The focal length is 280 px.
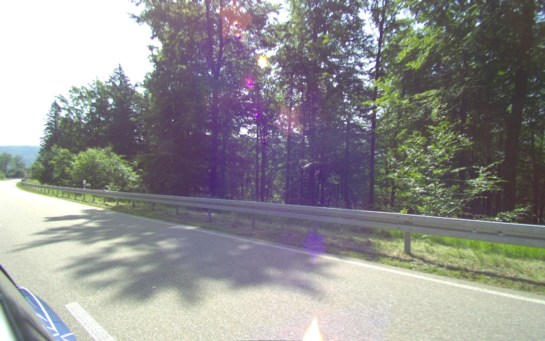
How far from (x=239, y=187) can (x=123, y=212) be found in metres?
62.2

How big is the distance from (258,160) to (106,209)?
36494mm

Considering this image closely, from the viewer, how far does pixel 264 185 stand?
44.9 metres

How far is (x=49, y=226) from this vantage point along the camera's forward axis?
28.8 feet

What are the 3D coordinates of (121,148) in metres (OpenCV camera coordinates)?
(-29.89, -4.21, 57.78)

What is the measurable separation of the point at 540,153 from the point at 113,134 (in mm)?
65243

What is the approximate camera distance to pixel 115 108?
60670mm

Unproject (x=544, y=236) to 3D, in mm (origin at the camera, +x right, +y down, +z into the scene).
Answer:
(3833, 906, 3933)

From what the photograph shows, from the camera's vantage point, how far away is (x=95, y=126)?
59899 mm

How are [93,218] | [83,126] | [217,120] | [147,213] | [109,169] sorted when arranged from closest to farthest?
[93,218]
[147,213]
[217,120]
[109,169]
[83,126]

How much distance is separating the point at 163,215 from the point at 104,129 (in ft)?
192

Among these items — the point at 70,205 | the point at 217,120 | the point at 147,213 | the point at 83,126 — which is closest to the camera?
the point at 147,213

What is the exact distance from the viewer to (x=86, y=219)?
1036 centimetres

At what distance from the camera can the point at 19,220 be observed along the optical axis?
10144mm

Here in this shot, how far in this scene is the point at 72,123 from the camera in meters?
63.8

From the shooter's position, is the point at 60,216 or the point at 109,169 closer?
the point at 60,216

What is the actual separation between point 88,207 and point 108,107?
169 ft

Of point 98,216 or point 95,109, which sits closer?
point 98,216

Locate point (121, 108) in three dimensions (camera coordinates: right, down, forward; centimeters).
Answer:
(-2995, -1208, 5774)

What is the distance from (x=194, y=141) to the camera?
1196 inches

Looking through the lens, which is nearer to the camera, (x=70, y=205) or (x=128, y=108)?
(x=70, y=205)

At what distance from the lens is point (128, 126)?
61.2m

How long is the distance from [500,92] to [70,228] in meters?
16.6
